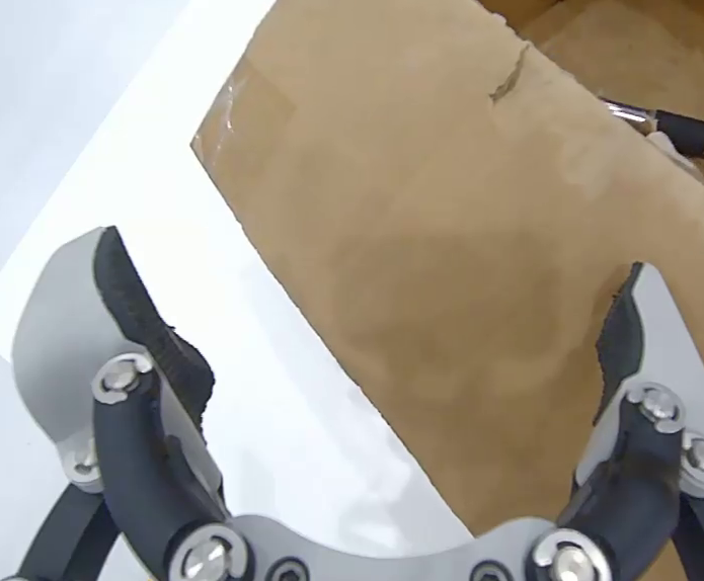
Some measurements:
**Of pixel column 211, row 149 and pixel column 291, row 550, which has the smaller depth?**
Pixel column 291, row 550 is nearer.

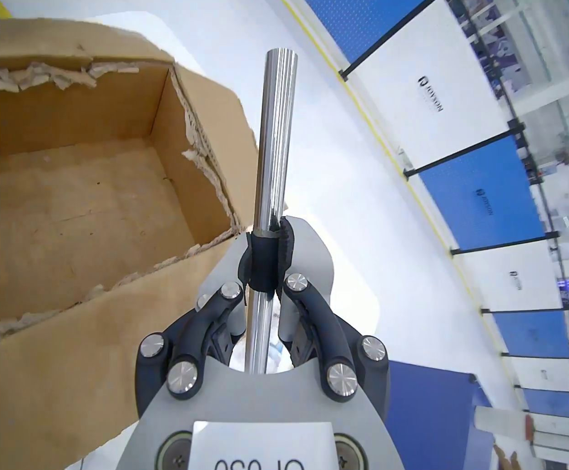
**Of pixel column 329, row 152 and pixel column 494, row 247, which has the smaller depth?**
Pixel column 329, row 152 is nearer.

